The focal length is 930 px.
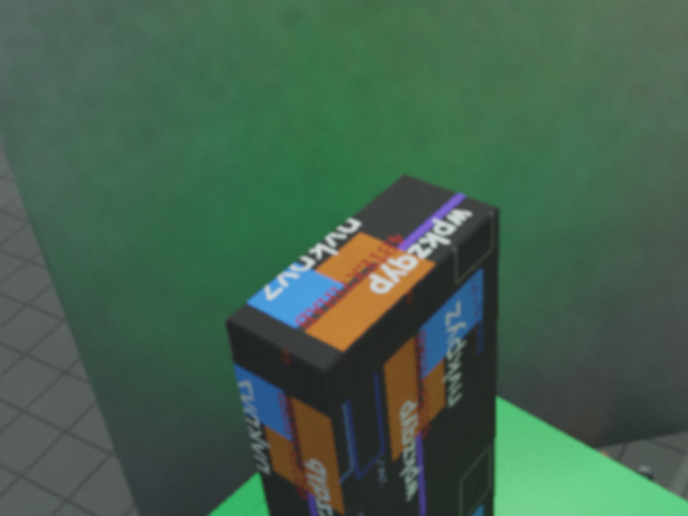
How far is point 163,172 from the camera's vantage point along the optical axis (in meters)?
0.544

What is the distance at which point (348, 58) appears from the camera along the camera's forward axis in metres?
0.518

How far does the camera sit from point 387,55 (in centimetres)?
52.0

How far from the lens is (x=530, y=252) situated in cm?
62.6

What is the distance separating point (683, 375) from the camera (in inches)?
28.66

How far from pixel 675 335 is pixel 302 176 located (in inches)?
12.69

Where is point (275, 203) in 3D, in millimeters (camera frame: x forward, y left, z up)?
(570, 42, 33)

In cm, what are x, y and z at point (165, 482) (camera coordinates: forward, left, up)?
(71.1, 13.6, -17.1)

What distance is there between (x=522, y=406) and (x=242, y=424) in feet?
0.706

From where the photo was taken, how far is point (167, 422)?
0.672 meters

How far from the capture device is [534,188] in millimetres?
594

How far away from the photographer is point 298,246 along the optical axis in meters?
0.593

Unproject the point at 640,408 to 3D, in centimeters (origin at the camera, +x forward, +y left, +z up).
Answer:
(74.4, -23.5, -11.9)

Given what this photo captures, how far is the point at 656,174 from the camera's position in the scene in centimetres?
60.2
